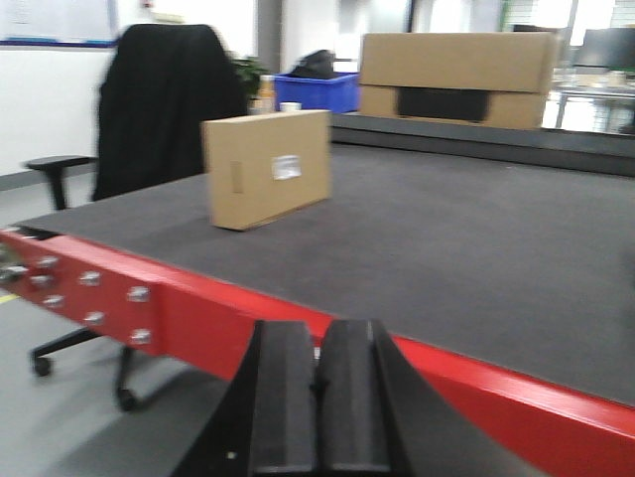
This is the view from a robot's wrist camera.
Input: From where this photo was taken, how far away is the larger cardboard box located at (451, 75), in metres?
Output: 1.451
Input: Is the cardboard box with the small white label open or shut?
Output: It looks shut.
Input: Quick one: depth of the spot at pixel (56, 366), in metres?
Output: 2.039
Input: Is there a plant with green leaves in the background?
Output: Yes, there is.
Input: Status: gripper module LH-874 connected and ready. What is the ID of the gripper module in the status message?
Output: LH-874
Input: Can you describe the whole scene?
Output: A dark flat work surface with a red side edge fills much of the view, with cardboard boxes and a blue container on or near it. A chair with something black draped over it stands to the left, and the dark gripper points in from the bottom. The room behind is bright, with pale walls and a grey floor.
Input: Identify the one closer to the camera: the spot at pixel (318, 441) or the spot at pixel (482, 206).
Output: spot at pixel (318, 441)
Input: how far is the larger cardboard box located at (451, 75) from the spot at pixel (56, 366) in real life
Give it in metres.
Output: 1.877
